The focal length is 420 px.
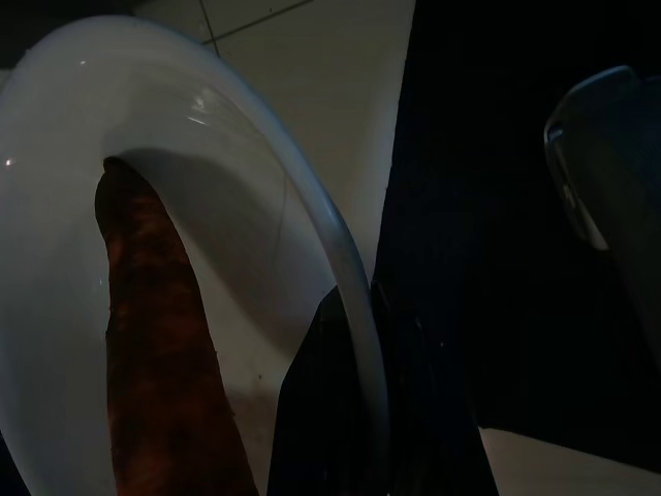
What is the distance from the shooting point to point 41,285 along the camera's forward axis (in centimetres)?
16.3

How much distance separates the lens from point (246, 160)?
0.399 ft

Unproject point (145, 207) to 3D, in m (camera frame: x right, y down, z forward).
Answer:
(-0.061, -0.013, 0.135)

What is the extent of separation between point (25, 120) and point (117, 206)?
3.8 cm

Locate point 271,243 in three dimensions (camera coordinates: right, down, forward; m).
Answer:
(-0.020, -0.001, 0.130)

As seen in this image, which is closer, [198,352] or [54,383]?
[198,352]

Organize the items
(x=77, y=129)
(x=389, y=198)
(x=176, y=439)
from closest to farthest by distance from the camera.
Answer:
(x=176, y=439)
(x=77, y=129)
(x=389, y=198)

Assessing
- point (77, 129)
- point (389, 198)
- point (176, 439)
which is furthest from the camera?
point (389, 198)

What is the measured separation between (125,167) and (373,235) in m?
0.48

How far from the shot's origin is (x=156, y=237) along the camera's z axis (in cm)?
13.0

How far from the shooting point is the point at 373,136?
55.7 centimetres

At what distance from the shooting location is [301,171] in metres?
0.07

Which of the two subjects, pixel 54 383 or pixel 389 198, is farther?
pixel 389 198

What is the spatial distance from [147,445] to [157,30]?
0.09 metres

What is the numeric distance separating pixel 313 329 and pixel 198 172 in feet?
0.25

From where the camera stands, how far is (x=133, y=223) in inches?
5.15

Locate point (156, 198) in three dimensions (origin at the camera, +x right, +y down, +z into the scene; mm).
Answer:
(-60, -17, 141)

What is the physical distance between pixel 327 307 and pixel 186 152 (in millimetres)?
79

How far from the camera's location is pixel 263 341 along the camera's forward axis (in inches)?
5.66

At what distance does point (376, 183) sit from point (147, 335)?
496 mm

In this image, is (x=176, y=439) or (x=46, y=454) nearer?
(x=176, y=439)

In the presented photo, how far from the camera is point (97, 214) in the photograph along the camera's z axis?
0.456 ft

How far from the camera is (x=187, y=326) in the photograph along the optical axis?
0.12 meters
